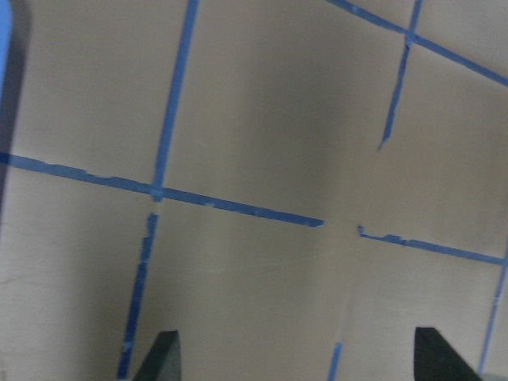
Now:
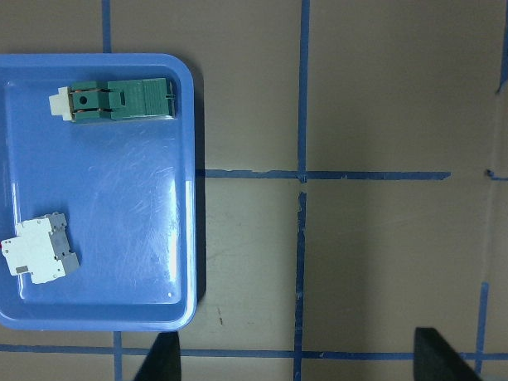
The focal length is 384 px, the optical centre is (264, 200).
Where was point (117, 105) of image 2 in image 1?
out of view
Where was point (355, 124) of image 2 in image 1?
[235, 143]
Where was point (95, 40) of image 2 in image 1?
out of view
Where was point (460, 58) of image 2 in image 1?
[354, 101]
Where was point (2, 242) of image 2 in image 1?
out of view
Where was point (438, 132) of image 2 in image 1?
[320, 174]
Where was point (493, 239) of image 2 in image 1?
[352, 298]
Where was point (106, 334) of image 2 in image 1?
out of view
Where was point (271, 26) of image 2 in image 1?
out of view
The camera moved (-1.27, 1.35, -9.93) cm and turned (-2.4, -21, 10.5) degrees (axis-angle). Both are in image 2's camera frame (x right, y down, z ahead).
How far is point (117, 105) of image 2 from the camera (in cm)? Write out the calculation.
Same point in image 1: out of view, so can't triangulate
Depth by eye ≈ 44.3 cm
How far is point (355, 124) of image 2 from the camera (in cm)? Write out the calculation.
Same point in image 1: (235, 143)
Lens distortion: small
Corrected for the turn = (235, 143) rotated by (2.4, 21, -10.5) degrees = (366, 117)
Parallax in x = 366 − 355 = 11 px
Pixels from centre = 366 − 264 = 102 px
Depth = (focal length × move right − pixels from centre × move ahead) / parallax = (384 × (-1.27) − 102 × (-9.93)) / 11 = (-487.68 − (-1012.86)) / 11 = 525.18 / 11 = 47.7 cm
